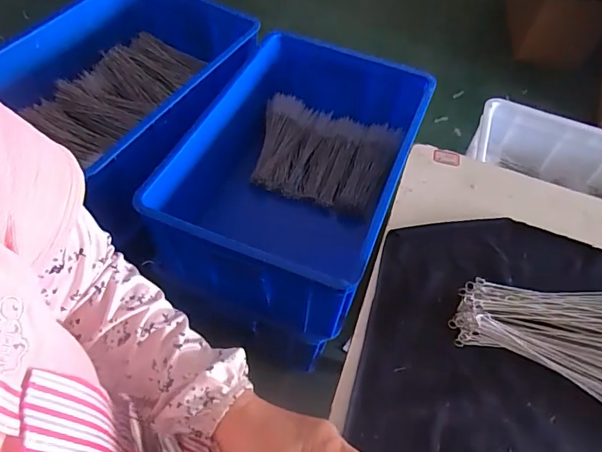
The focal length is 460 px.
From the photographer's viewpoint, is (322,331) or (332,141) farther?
(332,141)

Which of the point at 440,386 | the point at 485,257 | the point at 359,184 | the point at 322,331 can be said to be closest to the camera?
the point at 440,386

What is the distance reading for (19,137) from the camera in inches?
10.45

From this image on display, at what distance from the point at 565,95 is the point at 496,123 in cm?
92.2

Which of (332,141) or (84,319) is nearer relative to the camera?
(84,319)

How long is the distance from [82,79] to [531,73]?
5.215ft

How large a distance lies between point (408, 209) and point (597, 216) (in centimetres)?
24.9

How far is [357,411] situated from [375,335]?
0.08 meters

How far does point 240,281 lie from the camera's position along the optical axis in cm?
83.7

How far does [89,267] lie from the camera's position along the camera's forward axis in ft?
1.17

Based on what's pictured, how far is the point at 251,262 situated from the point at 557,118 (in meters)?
0.75

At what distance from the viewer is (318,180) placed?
1134 mm

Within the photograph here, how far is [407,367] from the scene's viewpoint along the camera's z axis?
472mm

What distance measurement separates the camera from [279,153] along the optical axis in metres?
1.17

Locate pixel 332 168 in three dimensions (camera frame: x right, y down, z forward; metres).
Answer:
(0.080, -0.144, 1.150)

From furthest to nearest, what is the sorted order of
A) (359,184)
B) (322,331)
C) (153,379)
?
(359,184) → (322,331) → (153,379)

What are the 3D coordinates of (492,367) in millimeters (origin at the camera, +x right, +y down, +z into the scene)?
(198, 147, 475)

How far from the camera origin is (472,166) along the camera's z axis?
0.64 m

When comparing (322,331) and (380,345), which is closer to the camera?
(380,345)

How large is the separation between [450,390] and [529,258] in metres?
0.20

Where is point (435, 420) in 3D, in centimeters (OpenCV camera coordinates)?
(13.1, 18.9, 44.5)

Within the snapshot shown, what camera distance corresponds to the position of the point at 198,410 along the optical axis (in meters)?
0.33

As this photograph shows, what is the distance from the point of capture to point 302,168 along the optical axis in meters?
1.15
